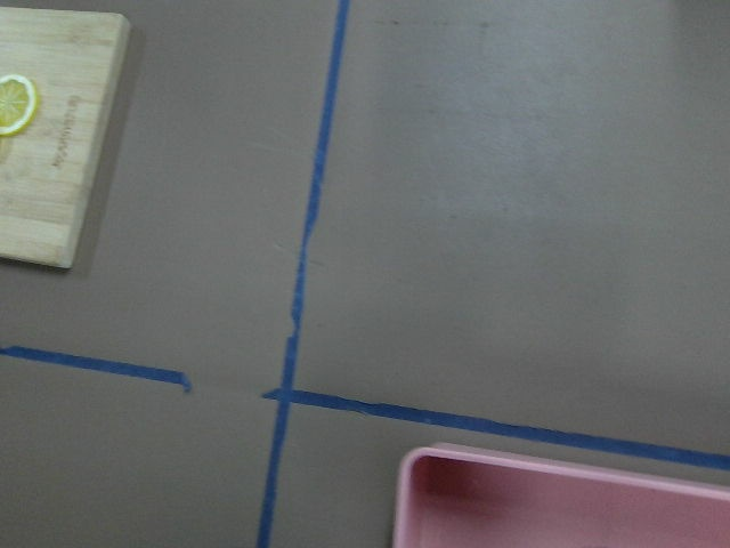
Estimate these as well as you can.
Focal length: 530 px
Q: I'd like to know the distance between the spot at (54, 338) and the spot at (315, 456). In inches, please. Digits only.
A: 10.1
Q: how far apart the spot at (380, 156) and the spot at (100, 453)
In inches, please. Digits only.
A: 13.4
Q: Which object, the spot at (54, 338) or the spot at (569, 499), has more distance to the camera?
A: spot at (54, 338)
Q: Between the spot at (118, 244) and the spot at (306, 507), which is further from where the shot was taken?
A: spot at (118, 244)
